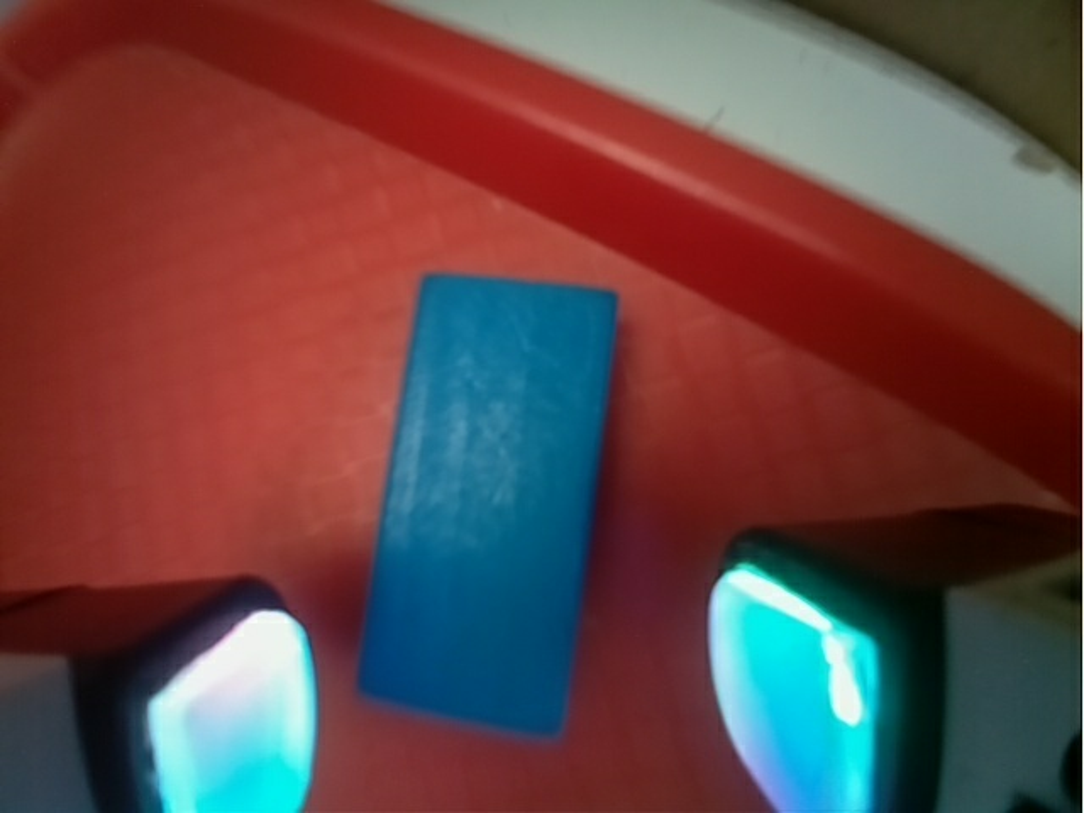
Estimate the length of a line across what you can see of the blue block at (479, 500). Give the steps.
True size ≈ 3.4 cm
Opposite edges: (385, 488), (593, 516)
Size in pixels = √((593 - 385)² + (516 - 488)²) = 210 px
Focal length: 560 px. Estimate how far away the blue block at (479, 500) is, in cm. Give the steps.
Distance from the camera = focal length · true size / size in pixels = 560 · 3.4 / 210 = 9.1 cm
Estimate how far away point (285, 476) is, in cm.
10.2
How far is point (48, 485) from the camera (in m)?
0.107
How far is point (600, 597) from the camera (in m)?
0.093
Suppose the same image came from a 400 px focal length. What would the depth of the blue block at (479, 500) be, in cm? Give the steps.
Distance from the camera = focal length · true size / size in pixels = 400 · 3.4 / 210 = 6.5 cm
